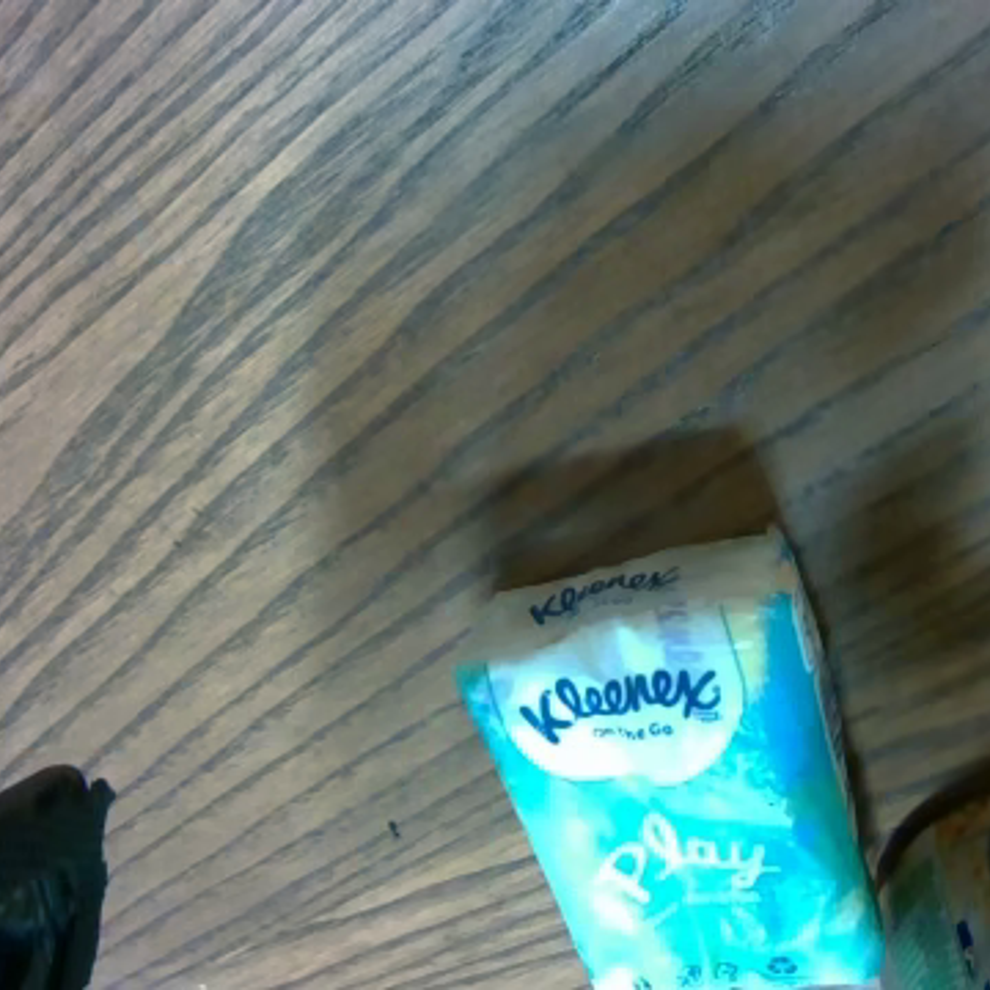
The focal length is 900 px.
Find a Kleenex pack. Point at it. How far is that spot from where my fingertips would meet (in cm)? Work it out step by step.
Where the fingertips would meet: at (568, 818), depth: about 9.5 cm
Kleenex pack: at (647, 697), depth: about 12.9 cm
Forward = object depth - fingertip depth = 12.9 - 9.5 = 3.4 cm
Right of the fingertips: about 1.1 cm
Down from the fingertips: about -0.5 cm
Straight-line distance = sqrt(forward^2 + right^2 + down^2) = sqrt(3.4^2 + 1.1^2 + (-0.5)^2) = 3.6 cm
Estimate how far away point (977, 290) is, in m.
0.13
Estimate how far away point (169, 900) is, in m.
0.20
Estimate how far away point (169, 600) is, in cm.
17.0
